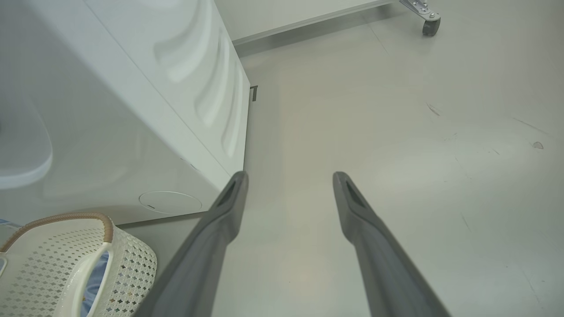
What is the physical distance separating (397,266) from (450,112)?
1.968 ft

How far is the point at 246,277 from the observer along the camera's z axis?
0.414 m

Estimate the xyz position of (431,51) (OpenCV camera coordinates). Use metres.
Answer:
(0.470, -0.385, 0.651)

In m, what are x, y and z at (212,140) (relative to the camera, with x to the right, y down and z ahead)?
(-0.129, -0.068, 0.413)

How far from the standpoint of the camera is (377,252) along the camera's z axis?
7.1 centimetres

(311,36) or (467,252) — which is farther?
(311,36)

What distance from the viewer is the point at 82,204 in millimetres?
430

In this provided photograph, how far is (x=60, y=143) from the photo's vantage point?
0.284 metres

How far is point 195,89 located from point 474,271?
0.547m

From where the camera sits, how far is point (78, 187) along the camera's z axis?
0.377 meters

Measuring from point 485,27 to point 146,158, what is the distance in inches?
40.33

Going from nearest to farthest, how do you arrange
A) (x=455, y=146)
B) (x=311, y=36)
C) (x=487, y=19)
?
(x=455, y=146)
(x=487, y=19)
(x=311, y=36)

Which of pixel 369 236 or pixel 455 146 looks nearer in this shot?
pixel 369 236

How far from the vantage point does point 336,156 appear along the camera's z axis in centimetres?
52.0

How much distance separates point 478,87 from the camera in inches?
20.52

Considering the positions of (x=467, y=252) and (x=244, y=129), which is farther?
(x=244, y=129)

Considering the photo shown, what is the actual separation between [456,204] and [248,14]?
90.9cm

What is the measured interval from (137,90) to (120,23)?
2.92 inches

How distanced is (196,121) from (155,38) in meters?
0.126

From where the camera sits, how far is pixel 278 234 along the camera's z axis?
0.448m

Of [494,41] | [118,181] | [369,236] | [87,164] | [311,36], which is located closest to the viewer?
[369,236]

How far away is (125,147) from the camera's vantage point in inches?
11.77

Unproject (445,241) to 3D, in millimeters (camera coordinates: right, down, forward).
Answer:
(279, 111, 355)
